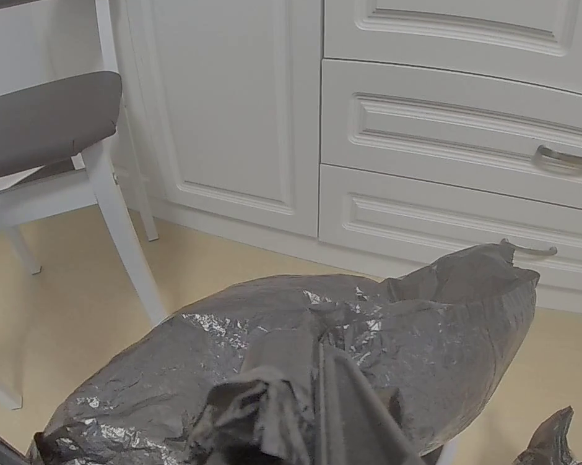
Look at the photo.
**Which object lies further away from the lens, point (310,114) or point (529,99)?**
point (310,114)

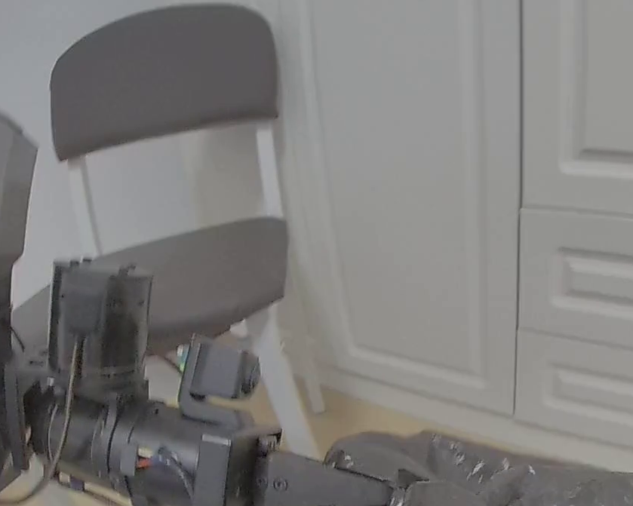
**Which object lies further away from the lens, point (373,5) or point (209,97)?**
point (209,97)

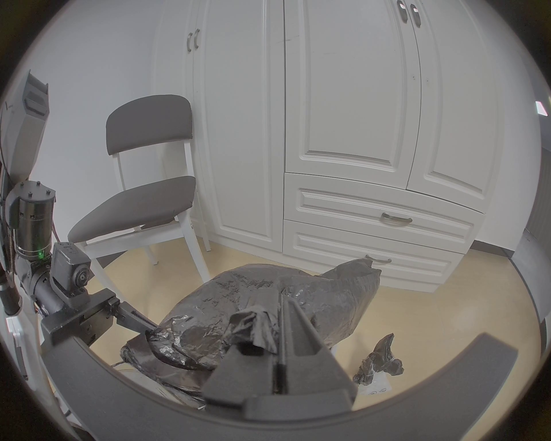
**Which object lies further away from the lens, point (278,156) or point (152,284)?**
point (152,284)

